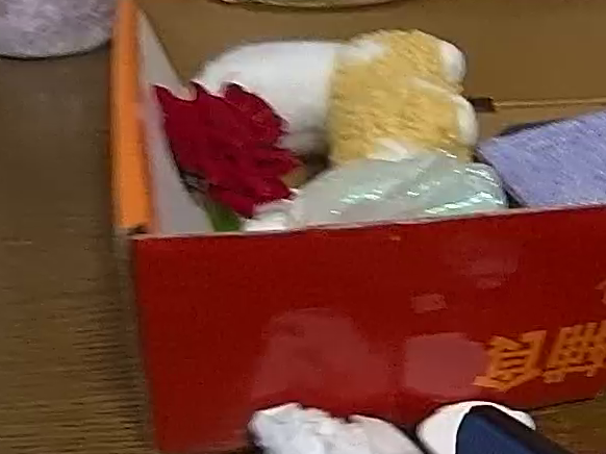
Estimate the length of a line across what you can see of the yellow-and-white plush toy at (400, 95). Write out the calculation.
Actual size ≈ 5.3 cm
Opposite edges: (329, 99), (461, 93)
Size in the image = √((461 - 329)² + (99 - 93)²) = 132 px
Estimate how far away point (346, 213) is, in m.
0.21
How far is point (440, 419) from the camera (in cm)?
19.5
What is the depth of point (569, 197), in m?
0.25
